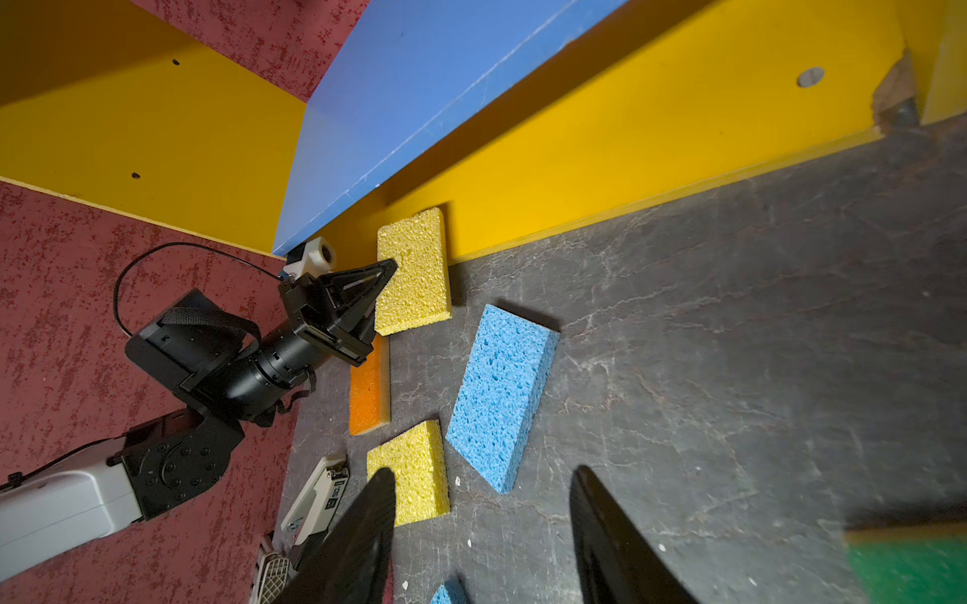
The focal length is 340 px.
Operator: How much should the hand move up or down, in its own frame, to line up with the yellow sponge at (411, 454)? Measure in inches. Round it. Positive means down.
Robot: 8
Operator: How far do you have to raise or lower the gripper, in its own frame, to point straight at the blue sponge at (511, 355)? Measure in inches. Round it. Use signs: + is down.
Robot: 3
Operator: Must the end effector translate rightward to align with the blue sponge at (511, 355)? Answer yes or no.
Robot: Yes.
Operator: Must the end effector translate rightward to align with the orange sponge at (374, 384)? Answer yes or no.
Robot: No.
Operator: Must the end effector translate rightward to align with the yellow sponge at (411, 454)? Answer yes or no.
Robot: No.
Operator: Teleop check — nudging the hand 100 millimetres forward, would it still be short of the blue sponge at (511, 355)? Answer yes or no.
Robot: Yes.
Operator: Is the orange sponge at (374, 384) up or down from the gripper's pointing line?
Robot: down
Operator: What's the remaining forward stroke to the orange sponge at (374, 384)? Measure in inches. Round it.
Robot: 10
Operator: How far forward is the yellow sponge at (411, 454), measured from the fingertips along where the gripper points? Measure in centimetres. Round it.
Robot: 17
